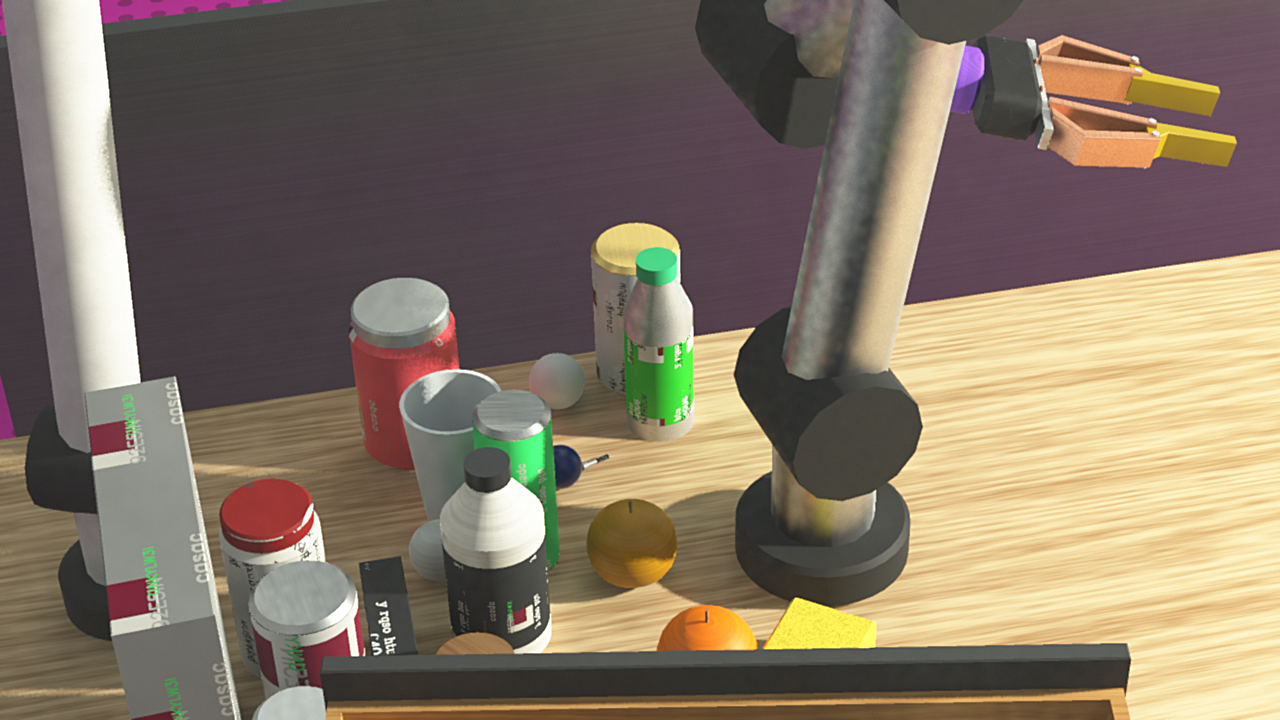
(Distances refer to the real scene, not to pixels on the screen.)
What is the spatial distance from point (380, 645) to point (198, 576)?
0.847ft

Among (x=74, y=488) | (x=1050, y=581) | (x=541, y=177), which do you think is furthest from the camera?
(x=541, y=177)

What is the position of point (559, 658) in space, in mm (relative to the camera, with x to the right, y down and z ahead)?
(-41, 153, 1143)

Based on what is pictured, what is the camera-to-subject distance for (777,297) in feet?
6.787

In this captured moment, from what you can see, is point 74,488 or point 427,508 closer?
point 74,488

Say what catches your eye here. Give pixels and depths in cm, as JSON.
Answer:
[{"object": "box", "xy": [157, 557], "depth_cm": 118.1}, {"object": "can", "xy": [303, 622], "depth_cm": 135.0}]

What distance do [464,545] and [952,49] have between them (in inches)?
17.24

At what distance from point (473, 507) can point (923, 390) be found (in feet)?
1.441

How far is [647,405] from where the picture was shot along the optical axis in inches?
64.92

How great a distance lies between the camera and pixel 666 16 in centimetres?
186.5

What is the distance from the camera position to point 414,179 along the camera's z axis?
190.9cm

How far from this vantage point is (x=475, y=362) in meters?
2.040

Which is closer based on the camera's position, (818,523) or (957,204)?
(818,523)

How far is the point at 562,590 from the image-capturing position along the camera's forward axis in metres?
1.543

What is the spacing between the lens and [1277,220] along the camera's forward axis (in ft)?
7.023

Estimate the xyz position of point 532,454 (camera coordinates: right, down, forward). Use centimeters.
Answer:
(-7.2, 6.3, 148.2)

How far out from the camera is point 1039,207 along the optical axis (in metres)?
2.070

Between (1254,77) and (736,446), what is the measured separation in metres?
0.693
